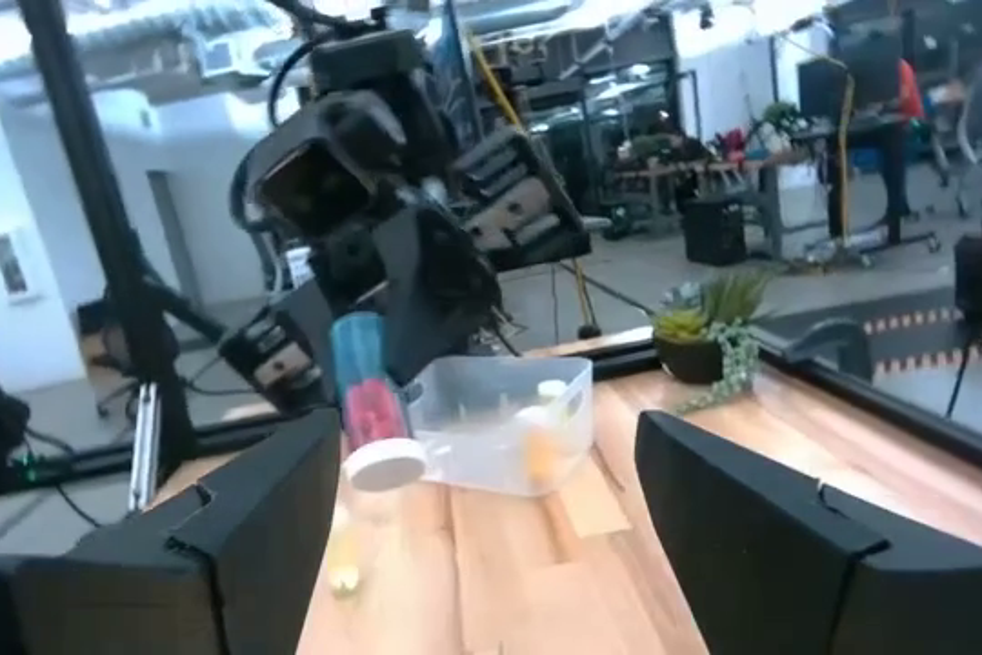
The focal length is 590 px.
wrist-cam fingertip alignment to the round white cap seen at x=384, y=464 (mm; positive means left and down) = [+29, +54]
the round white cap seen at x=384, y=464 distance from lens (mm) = 196
